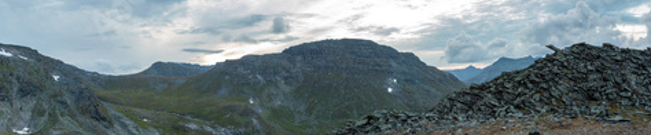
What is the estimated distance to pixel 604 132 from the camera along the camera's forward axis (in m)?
39.3

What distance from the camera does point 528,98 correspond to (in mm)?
57325

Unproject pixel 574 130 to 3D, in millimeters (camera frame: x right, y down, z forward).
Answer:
(18915, 4790, 42421)

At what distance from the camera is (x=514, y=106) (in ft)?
189

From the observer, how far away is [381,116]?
6403cm

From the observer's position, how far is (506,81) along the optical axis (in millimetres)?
64449

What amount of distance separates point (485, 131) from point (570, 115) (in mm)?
8232

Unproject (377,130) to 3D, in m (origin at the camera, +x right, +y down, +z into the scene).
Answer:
(5.54, 6.80, 59.82)

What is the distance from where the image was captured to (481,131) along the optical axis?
48.6 metres

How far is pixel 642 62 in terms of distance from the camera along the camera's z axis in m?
60.2

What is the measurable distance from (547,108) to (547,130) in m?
10.7

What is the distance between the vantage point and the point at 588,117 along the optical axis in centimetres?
4849

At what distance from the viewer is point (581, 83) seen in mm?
58684

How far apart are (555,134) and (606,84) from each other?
19.4 metres

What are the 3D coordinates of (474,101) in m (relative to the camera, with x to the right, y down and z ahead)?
(16.72, 3.84, 62.67)
